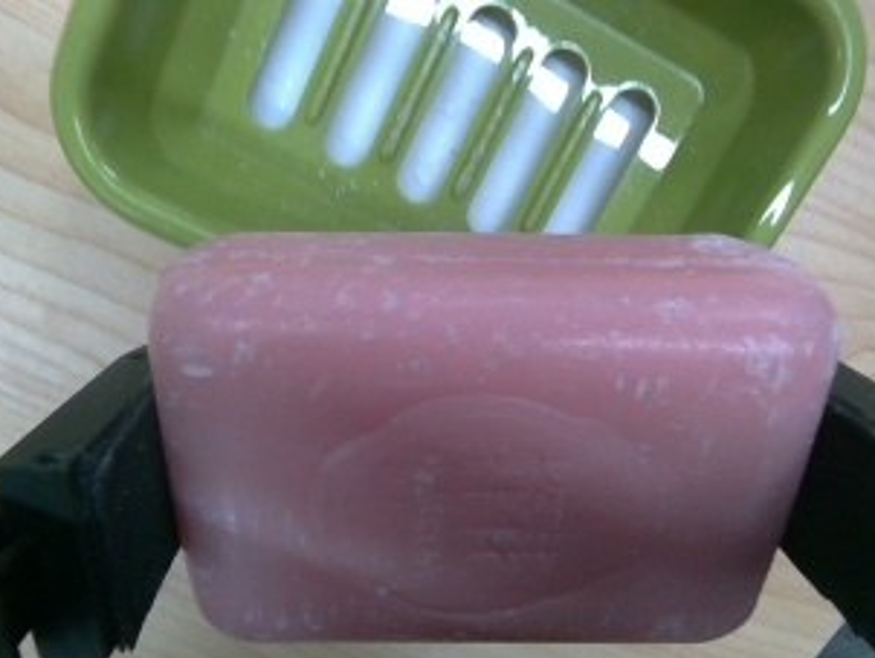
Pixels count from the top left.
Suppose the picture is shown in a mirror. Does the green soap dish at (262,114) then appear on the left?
no
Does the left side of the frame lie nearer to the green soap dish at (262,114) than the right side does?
yes
